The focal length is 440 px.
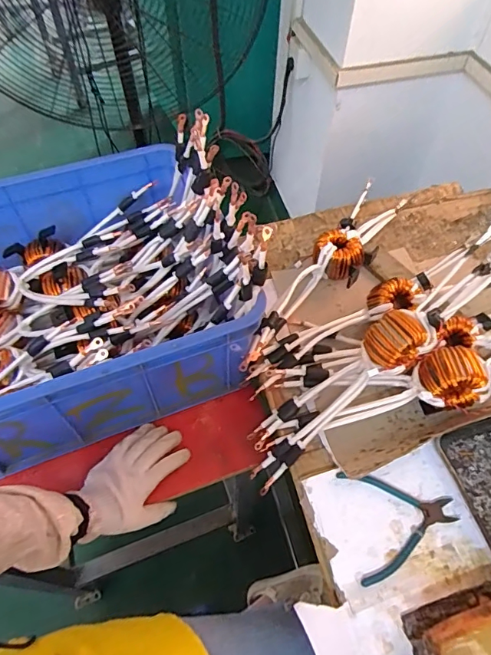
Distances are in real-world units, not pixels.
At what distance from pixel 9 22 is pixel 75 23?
146 mm

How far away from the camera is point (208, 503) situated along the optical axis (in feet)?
3.939

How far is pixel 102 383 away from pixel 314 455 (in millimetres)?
307

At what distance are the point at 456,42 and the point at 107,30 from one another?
3.155 feet

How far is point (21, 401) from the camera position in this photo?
510 mm

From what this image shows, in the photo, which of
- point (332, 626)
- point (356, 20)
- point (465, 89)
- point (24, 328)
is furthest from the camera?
point (465, 89)

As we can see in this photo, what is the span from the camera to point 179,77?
1.455m

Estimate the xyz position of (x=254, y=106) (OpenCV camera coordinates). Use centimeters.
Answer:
(3.7, -92.1, 181.9)

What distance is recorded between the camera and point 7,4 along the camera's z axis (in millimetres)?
977

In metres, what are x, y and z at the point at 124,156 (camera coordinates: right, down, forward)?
(-0.214, -0.304, 0.775)

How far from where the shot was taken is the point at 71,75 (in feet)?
3.929

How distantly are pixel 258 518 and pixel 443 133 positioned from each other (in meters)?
1.280

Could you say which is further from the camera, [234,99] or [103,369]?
[234,99]

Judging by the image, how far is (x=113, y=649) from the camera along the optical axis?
1.631 ft

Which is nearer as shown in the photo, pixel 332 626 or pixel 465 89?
pixel 332 626

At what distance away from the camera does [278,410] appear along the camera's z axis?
2.158 ft

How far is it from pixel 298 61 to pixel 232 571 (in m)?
1.498

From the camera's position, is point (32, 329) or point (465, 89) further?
point (465, 89)

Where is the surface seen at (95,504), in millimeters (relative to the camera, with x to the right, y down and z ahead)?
(-203, 239, 591)

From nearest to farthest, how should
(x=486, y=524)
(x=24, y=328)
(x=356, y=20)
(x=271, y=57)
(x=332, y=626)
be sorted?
(x=332, y=626)
(x=486, y=524)
(x=24, y=328)
(x=356, y=20)
(x=271, y=57)

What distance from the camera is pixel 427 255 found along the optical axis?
847 millimetres

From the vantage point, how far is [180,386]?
0.680 meters

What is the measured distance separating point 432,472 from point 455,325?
8.57 inches
